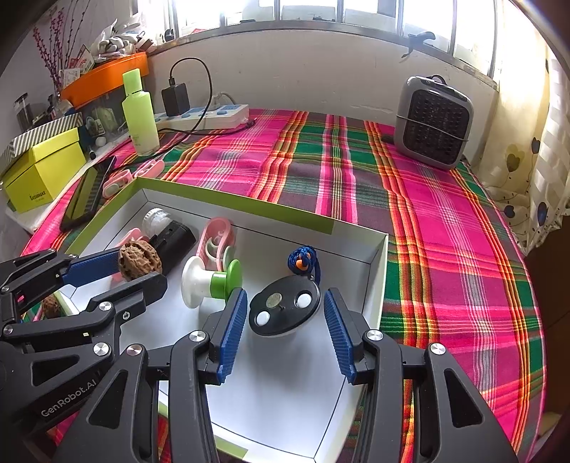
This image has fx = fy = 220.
the surface at (445, 239) or the surface at (304, 285) nearer camera: surface at (304, 285)
the surface at (273, 290) camera distance (inches): 5.1
real distance the surface at (281, 281) to the surface at (316, 354) (inches): 2.0
the surface at (141, 120) z distance from camera (inches): 10.1
range to the surface at (316, 354) (inches): 4.6
